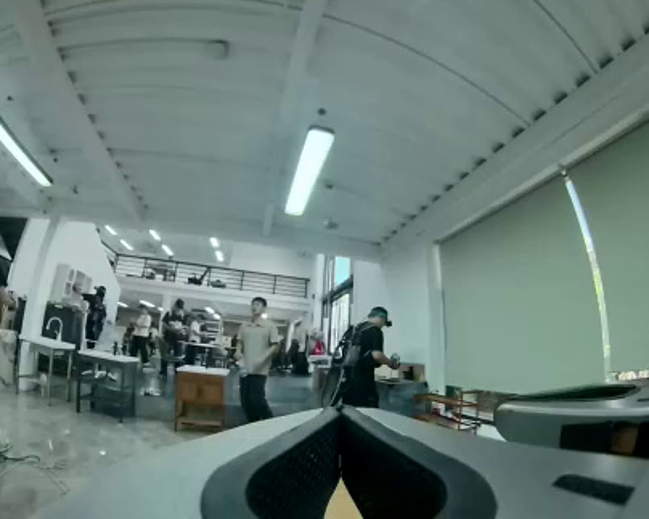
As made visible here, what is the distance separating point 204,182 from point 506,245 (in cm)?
327.1

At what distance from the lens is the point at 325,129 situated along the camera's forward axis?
1581mm

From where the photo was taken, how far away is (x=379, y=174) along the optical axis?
2.407 metres

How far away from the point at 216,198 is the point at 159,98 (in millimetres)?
1459

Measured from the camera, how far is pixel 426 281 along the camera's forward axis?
9.294ft

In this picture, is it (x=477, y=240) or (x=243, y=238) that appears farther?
(x=243, y=238)

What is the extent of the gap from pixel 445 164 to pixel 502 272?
1.183 meters

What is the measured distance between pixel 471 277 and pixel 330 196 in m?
1.846

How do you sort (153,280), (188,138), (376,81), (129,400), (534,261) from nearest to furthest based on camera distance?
(376,81) < (534,261) < (188,138) < (129,400) < (153,280)

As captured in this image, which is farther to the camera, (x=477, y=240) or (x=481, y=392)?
(x=477, y=240)

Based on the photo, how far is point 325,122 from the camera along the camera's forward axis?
186.8 centimetres

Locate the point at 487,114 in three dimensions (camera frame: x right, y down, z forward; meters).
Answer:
(1.247, -1.162, 1.560)

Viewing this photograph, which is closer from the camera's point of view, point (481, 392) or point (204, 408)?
point (481, 392)

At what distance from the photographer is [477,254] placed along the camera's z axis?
238.8 centimetres

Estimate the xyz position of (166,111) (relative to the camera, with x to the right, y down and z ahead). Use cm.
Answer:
(-129.7, -125.0, 168.7)

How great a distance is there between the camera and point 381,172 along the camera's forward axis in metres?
2.381

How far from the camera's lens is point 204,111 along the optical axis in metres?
1.731

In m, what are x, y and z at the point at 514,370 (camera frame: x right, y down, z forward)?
(1.688, 0.943, 1.666)

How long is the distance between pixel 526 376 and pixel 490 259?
1189mm

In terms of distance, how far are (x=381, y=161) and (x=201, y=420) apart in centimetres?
352.0

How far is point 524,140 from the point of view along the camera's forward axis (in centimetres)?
158.5

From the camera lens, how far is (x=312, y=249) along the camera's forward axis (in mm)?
3693

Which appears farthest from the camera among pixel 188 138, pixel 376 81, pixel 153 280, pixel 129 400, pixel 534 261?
pixel 153 280
